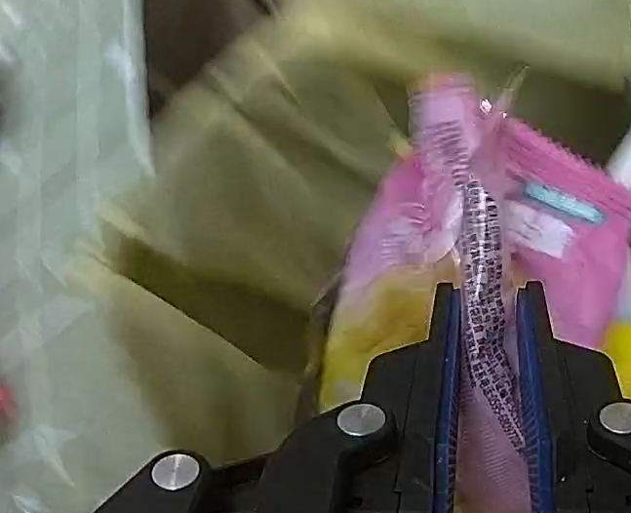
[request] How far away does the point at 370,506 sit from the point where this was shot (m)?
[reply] It's roughly 0.071 meters from the lens.
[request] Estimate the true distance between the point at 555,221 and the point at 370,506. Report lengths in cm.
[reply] Straight line: 6.4 centimeters.
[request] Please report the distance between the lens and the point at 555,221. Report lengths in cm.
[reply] About 10.5 centimeters from the camera.
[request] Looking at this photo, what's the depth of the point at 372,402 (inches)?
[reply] 3.5 inches, roughly.
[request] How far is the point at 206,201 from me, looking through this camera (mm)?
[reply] Looks like 146 millimeters.
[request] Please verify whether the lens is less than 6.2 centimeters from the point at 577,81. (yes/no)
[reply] no
